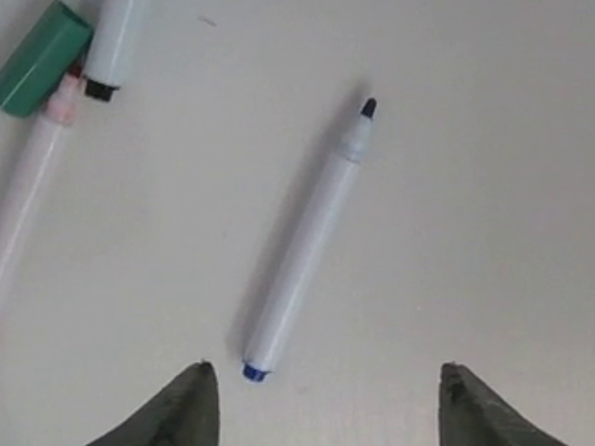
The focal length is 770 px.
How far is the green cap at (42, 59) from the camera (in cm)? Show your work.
Real size ≈ 3.1 cm
Endpoints: (4, 110), (78, 13)
Size in pixels = √((78 − 4)² + (110 − 13)²) = 122 px
Distance = focal length × real size / size in pixels = 770 × 3.1 / 122 = 19.6 cm
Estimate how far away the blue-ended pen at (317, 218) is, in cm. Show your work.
Real size ≈ 9.0 cm
Endpoints: (249, 377), (370, 96)
Size in pixels = √((370 − 249)² + (377 − 96)²) = 306 px
Distance = focal length × real size / size in pixels = 770 × 9.0 / 306 = 22.6 cm
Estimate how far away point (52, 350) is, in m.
0.227
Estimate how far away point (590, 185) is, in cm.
21.7
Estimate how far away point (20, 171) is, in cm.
20.5
